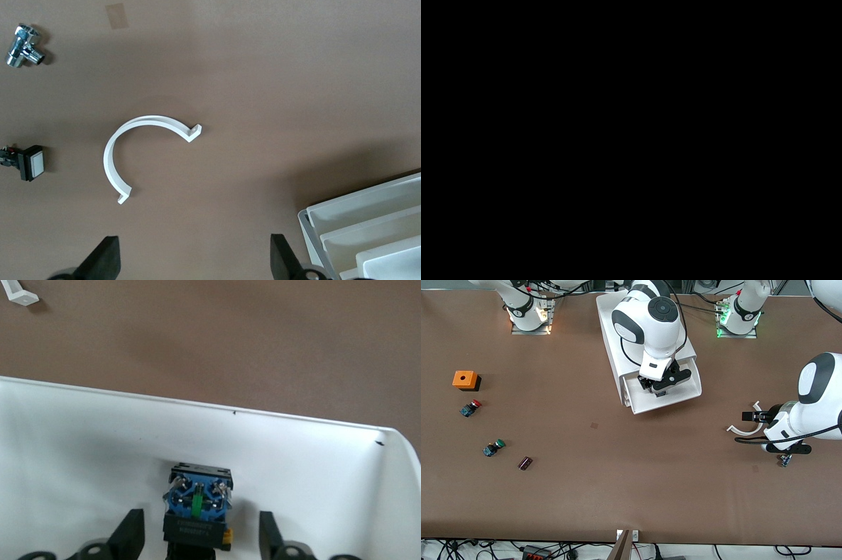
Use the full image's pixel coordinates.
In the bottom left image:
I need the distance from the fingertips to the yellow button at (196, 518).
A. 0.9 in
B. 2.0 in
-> A
